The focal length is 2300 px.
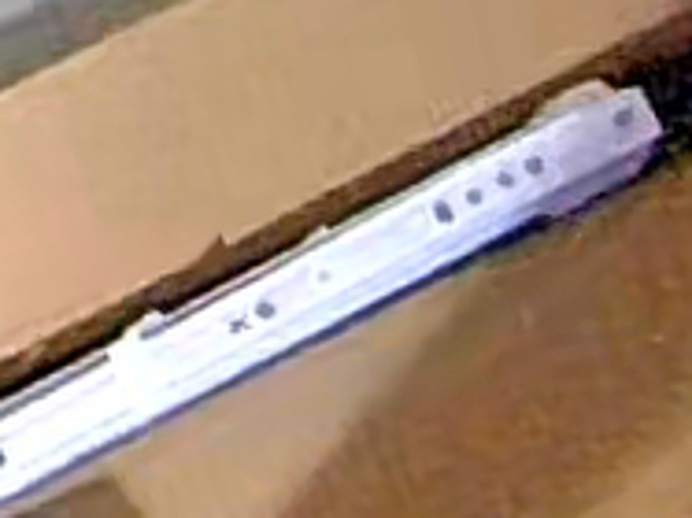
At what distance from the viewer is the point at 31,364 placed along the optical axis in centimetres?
73.9

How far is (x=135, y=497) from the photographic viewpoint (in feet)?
2.455

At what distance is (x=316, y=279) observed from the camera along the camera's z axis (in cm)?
72.7

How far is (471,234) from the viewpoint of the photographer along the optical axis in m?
0.729

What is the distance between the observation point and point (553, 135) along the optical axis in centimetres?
72.8

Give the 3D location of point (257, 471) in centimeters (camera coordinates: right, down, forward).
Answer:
(-3.0, 7.1, 76.2)

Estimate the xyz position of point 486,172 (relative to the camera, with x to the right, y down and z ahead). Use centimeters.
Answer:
(4.5, -2.7, 72.7)

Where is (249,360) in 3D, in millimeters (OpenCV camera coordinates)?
(-31, 32, 728)

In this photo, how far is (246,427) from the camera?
0.760 m

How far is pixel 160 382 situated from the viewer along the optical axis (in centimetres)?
73.0

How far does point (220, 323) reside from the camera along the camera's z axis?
0.730 meters

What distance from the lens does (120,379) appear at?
2.392 feet
